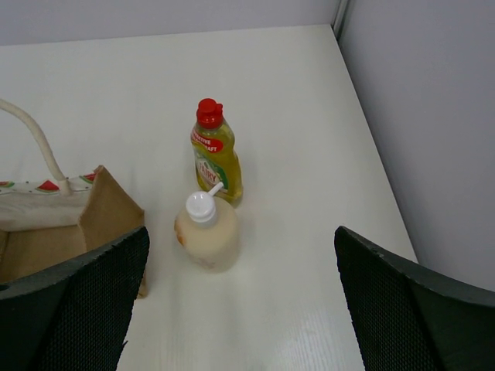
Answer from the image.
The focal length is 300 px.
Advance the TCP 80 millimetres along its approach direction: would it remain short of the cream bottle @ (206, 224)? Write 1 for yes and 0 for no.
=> 1
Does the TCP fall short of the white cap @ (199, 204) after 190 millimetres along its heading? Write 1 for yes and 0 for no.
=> 0
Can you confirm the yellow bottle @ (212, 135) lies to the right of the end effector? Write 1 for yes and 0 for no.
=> 0
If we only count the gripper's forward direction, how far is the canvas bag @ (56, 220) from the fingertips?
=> 166 millimetres
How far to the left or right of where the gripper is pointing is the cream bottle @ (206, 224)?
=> 40 millimetres left
